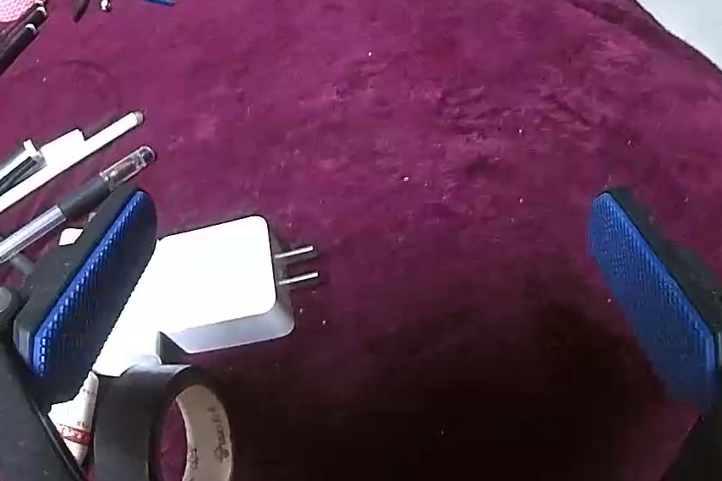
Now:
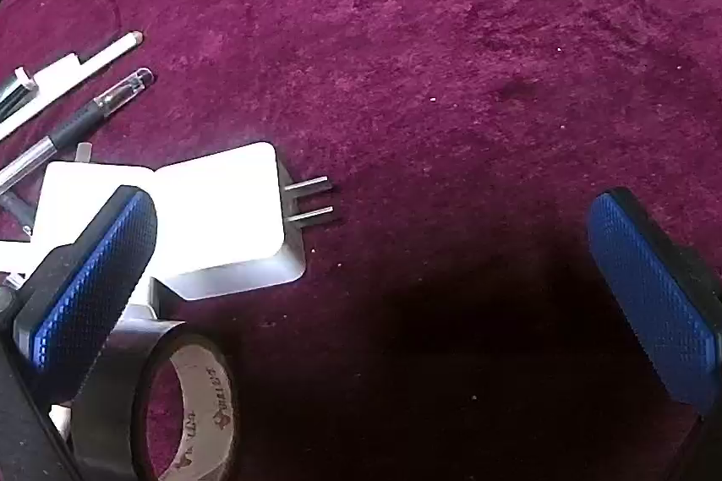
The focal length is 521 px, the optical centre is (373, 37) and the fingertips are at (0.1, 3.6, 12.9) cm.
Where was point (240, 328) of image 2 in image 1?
[236, 377]
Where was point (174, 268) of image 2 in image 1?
[178, 324]
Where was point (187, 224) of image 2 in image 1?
[188, 283]
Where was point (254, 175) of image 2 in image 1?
[248, 241]
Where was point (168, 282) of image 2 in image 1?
[173, 336]
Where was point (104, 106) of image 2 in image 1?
[109, 180]
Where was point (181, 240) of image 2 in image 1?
[183, 297]
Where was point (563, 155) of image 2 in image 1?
[521, 223]
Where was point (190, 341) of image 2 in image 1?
[195, 382]
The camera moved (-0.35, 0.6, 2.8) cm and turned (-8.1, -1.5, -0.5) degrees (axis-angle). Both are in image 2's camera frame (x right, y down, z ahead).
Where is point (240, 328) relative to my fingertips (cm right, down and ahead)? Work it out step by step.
Same point in image 1: (236, 377)
Lens distortion: too large to triangulate
Depth ≈ 14.7 cm
Right of the camera ≈ -4.3 cm
Down from the camera ≈ 9.5 cm
Offset = (right, down, depth) − fingertips = (-4.3, 9.5, 14.7) − (0.1, 3.6, 12.9) = (-4.4, 5.9, 1.8) cm
Would closing now pinch that exact spot? no
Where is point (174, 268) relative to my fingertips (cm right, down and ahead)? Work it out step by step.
Same point in image 1: (178, 324)
Lens distortion: too large to triangulate
Depth ≈ 14.4 cm
Right of the camera ≈ -6.3 cm
Down from the camera ≈ 7.3 cm
Offset = (right, down, depth) − fingertips = (-6.3, 7.3, 14.4) − (0.1, 3.6, 12.9) = (-6.4, 3.7, 1.5) cm
Would closing now pinch that exact spot? no
